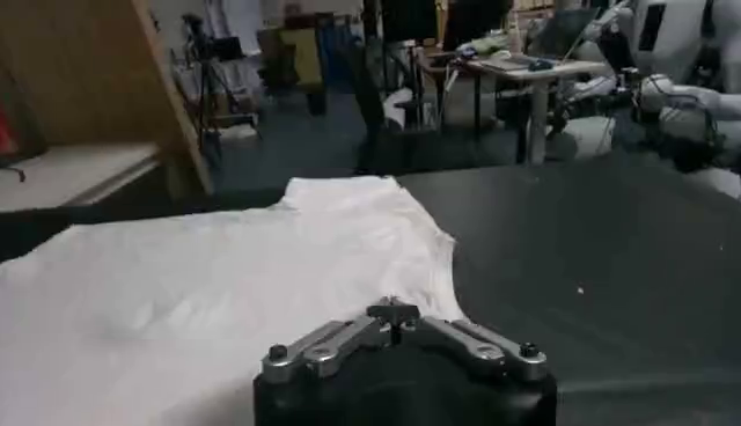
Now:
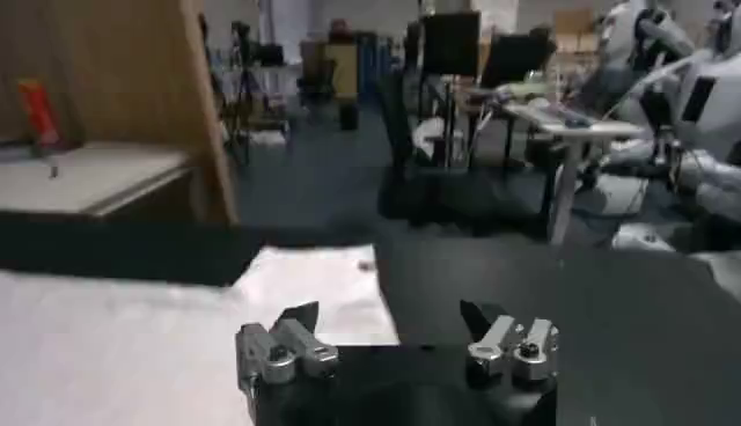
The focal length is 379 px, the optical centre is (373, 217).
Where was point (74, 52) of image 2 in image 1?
[19, 56]
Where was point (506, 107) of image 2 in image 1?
[470, 62]
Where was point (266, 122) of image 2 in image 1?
[234, 116]
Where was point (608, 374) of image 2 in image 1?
[590, 254]
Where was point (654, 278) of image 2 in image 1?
[624, 177]
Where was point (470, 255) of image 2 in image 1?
[451, 183]
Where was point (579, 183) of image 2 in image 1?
[549, 128]
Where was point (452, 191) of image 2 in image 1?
[428, 151]
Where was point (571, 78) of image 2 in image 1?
[530, 30]
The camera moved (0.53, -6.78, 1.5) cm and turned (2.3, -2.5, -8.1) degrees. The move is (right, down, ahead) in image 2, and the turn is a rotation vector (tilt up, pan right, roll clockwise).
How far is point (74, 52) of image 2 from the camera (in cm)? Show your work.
Match in image 1: (19, 56)
Lens distortion: small
Corrected for the turn = (19, 56) rotated by (-2.3, 2.5, 8.1) degrees = (78, 35)
Disparity in y = 35 - 52 = -17 px
Pixels from centre = 35 - 217 = -182 px
Depth = (focal length * move down - pixels from centre * move ahead) / disparity = (379 * (-6.78) - (-182) * 1.5) / (-17) = (-2569.62 - (-273)) / (-17) = -2296.62 / (-17) = 135.1 cm
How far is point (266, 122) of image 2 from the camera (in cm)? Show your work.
Match in image 1: (234, 116)
Lens distortion: small
Corrected for the turn = (234, 116) rotated by (-2.3, 2.5, 8.1) degrees = (268, 116)
Disparity in y = 116 - 122 = -6 px, too small to triangulate
Depth ~ 508.4 cm
